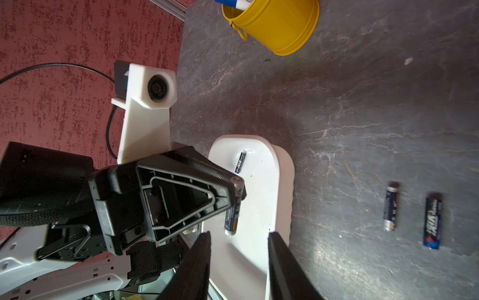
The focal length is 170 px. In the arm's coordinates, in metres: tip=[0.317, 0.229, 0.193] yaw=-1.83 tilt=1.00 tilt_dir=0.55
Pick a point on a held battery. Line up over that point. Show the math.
Held battery: pixel (232, 218)
Going straight down, the gripper lands at: (343, 207)
Gap right in the picture: about -0.021 m
Gap up in the picture: about 0.007 m (as if seen from straight overhead; perspective puts the point's pixel below the landing spot)
Picture right, in the arm's axes = (cos(yaw), sin(yaw)) = (cos(-1.83), sin(-1.83)) = (-0.256, -0.967)
Picture up, in the arm's axes = (-sin(yaw), cos(yaw)) = (0.967, -0.256)
Move = gap right * picture right + gap up * picture up = -0.021 * (-0.256, -0.967) + 0.007 * (0.967, -0.256) = (0.012, 0.019) m
New position = tip + move = (0.317, 0.229) + (0.012, 0.019) = (0.329, 0.248) m
Length of the move = sqrt(0.012^2 + 0.019^2) = 0.022 m
Already lined up (within 0.02 m)? 0.022 >= 0.02, so no
